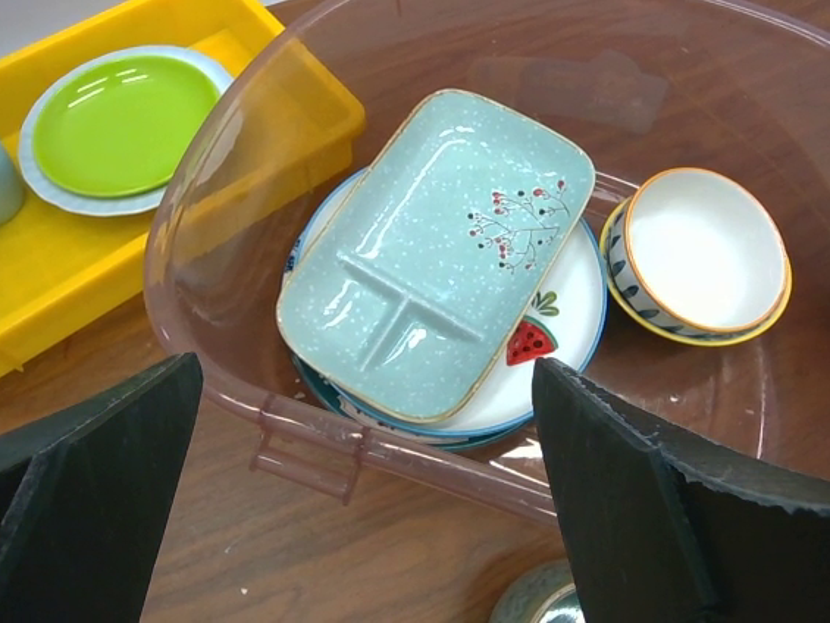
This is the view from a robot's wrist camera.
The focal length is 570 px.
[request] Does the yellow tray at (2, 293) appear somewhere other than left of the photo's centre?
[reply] No.
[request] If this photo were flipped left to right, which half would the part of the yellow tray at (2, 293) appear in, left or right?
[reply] Right.
